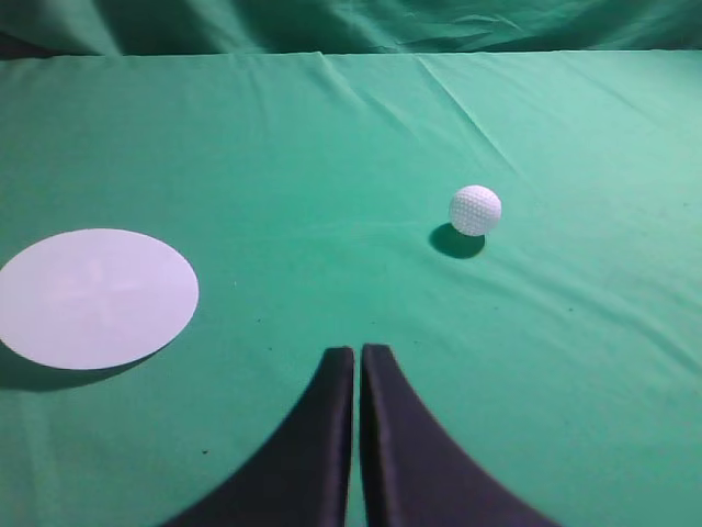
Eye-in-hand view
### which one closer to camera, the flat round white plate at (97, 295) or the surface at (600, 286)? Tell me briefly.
Pretty sure it's the flat round white plate at (97, 295).

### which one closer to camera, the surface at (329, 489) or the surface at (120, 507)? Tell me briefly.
Pretty sure it's the surface at (329, 489).

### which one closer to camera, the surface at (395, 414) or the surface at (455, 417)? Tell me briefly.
Pretty sure it's the surface at (395, 414).

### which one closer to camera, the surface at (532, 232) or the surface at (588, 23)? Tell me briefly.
Pretty sure it's the surface at (532, 232).

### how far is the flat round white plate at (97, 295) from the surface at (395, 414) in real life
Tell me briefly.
Close to 0.28m.

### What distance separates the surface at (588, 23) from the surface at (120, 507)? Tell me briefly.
My estimate is 0.74m.

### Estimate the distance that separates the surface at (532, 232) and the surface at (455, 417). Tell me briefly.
Somewhere around 0.19m.

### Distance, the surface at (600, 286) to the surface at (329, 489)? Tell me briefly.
About 0.36m, straight-line.

